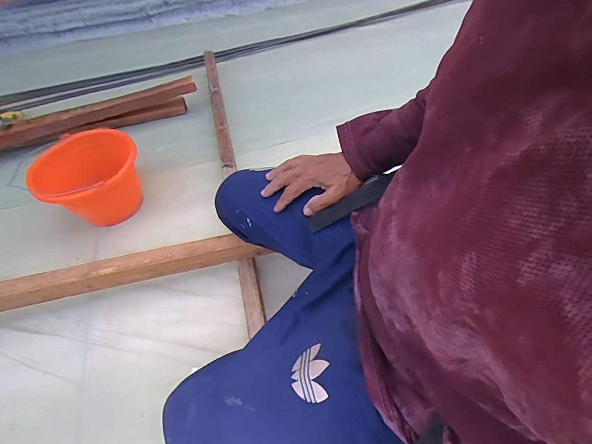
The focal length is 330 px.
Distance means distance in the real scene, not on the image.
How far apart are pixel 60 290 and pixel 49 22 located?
147.2 centimetres

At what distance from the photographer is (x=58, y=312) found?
71.2 cm

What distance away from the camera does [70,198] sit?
716 millimetres

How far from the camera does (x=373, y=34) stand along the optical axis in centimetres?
142.6

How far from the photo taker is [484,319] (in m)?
0.173

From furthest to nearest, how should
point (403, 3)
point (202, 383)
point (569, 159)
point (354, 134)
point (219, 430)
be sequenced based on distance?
point (403, 3) → point (354, 134) → point (202, 383) → point (219, 430) → point (569, 159)

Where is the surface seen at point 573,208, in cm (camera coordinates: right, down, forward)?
(10.7, -0.5, 12.7)

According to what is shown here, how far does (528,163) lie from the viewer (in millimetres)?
147

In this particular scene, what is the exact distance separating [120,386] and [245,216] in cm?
40.7

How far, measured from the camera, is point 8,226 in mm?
857

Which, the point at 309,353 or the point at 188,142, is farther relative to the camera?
the point at 188,142

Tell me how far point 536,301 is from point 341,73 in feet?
4.333

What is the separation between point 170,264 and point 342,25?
144.3cm

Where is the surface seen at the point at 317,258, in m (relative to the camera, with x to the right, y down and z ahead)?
(0.032, 0.055, 0.492)

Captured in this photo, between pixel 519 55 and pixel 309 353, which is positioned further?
pixel 309 353

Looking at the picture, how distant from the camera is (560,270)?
121 millimetres

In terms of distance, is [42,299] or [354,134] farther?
[42,299]

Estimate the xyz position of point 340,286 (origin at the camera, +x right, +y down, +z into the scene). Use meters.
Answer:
(0.062, 0.089, 0.454)

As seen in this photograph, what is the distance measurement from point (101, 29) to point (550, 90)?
189.9 cm

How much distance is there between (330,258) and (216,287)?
0.353 metres

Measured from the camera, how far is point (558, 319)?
4.95 inches

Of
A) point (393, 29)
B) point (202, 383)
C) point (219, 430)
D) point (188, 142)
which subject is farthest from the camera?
point (393, 29)

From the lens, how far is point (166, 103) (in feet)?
3.488
